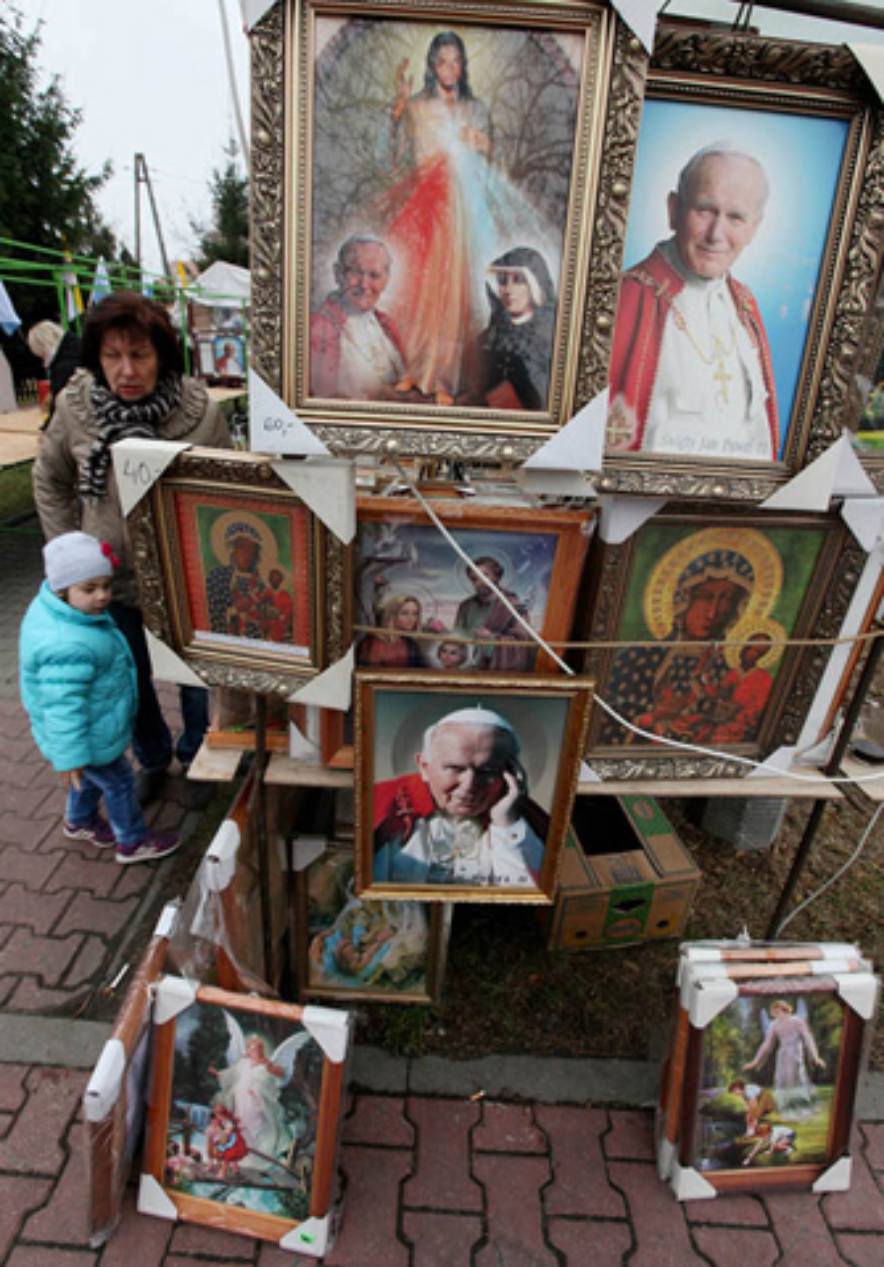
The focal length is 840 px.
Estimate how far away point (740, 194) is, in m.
1.30
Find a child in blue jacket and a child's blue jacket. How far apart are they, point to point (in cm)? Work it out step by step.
Child in blue jacket: pixel (85, 698), depth ≈ 213.1 cm
Child's blue jacket: pixel (75, 682), depth ≈ 208.6 cm
Offset in the image plane ≈ 4.3 cm
Depth offset = 213.1 − 208.6 = 4.5 cm
Distance = √(offset in the image plane² + depth offset²) = √(4.3² + 4.5²) = 6.2 cm
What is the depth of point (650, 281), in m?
1.33
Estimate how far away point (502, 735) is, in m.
1.55
